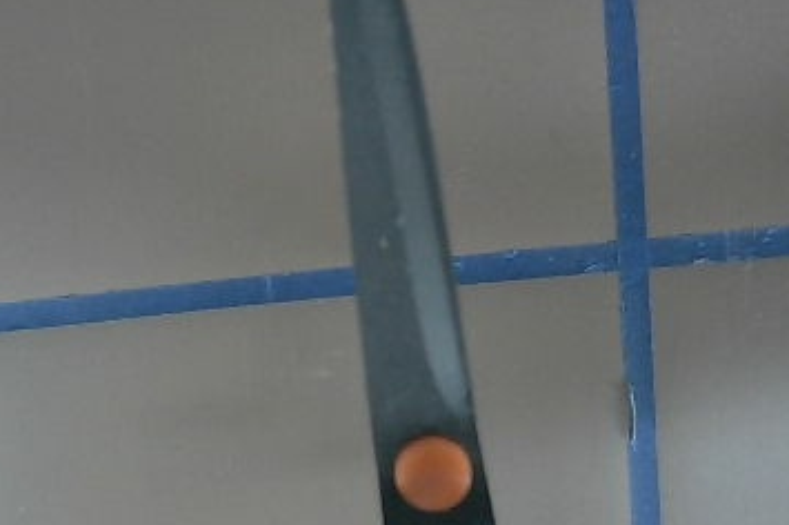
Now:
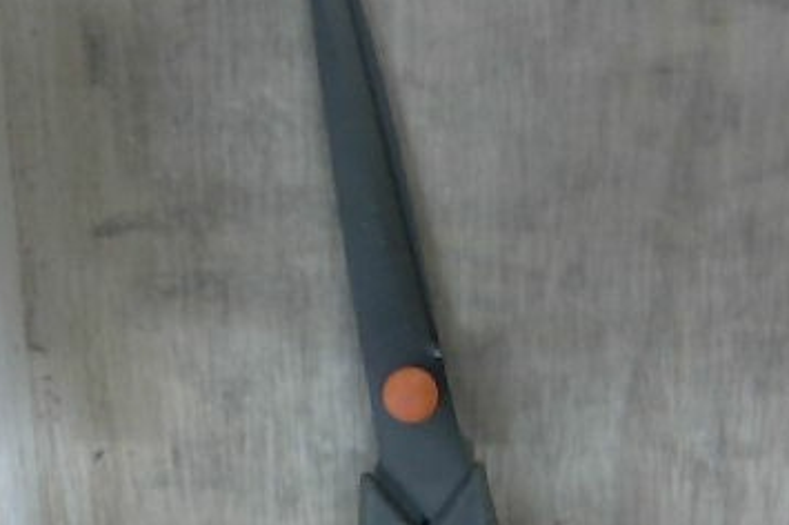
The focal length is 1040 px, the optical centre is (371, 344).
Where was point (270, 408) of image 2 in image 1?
out of view
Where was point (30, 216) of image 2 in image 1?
out of view
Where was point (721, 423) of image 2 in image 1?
out of view
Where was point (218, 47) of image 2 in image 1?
out of view
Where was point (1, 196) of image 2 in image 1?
out of view
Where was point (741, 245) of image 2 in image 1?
out of view
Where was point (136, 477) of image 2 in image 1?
out of view
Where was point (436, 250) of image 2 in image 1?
out of view
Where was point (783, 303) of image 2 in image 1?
out of view
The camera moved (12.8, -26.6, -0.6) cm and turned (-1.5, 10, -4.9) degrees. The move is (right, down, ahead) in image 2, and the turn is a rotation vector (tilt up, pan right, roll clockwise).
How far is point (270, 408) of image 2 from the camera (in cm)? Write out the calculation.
Same point in image 1: out of view, so can't triangulate
Depth by eye ≈ 19.1 cm
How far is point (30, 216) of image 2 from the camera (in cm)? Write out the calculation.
Same point in image 1: out of view, so can't triangulate
Depth by eye ≈ 18.2 cm
